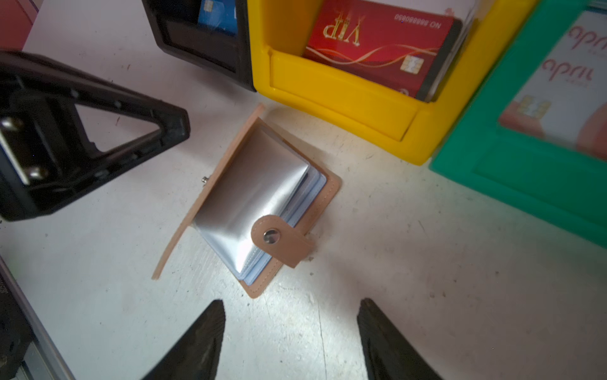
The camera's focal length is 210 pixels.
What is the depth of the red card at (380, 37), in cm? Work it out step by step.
Actual span ≈ 9.0 cm
Opposite edges: (319, 15), (444, 61)
Span in the image = √((444 − 319)² + (61 − 15)²) = 133 px
Distance from the camera = focal length × actual span / span in the image = 210 × 9.0 / 133 = 14.2 cm
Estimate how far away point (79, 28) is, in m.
0.314
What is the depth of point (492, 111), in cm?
8.2
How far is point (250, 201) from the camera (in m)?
0.161
